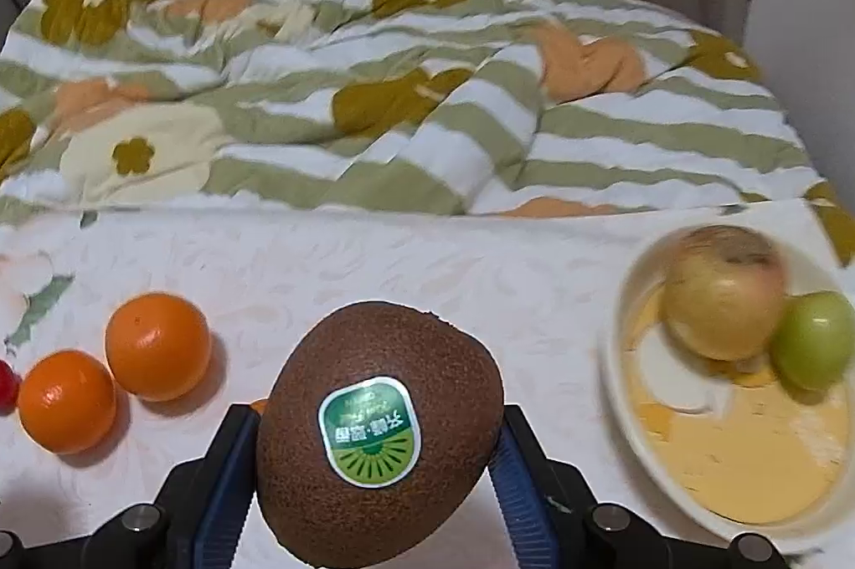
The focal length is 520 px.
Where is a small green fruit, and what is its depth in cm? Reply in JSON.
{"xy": [810, 357], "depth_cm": 19.2}
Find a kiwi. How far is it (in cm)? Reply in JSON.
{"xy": [381, 417], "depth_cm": 9.4}
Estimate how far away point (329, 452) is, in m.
0.09
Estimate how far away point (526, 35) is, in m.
0.77
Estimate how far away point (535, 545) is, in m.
0.08
